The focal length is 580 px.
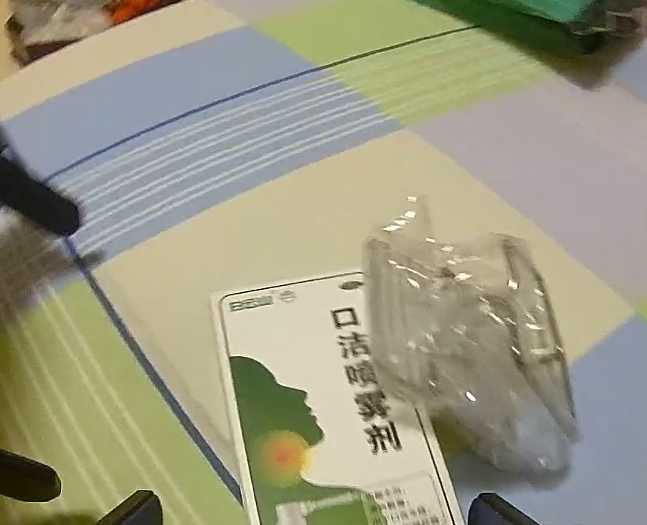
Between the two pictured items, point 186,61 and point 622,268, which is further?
point 186,61

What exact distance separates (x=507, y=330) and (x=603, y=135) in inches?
8.24

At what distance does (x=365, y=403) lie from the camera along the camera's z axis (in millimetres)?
159

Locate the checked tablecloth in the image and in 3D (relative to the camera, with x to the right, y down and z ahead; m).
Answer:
(174, 76), at (-0.085, -0.111, 0.329)

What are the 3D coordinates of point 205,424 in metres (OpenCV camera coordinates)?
(-0.039, 0.053, 0.188)

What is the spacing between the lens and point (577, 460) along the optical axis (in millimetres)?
183

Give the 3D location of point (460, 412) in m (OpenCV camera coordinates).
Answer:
(0.038, 0.041, 0.158)

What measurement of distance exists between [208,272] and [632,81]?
0.319 metres

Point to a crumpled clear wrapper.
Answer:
[465, 343]

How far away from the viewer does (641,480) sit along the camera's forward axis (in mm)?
177

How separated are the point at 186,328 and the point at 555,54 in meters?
0.309

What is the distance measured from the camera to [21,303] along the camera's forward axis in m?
0.220

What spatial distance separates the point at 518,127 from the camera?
0.308 m

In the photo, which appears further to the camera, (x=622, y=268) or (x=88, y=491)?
(x=622, y=268)

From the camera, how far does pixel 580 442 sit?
0.614 ft

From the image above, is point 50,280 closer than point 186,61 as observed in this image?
Yes

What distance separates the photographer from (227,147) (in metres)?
0.284

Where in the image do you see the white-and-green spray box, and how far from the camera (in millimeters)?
(347, 470), 146 millimeters

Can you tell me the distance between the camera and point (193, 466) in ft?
0.582

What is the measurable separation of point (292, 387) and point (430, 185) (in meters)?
0.141
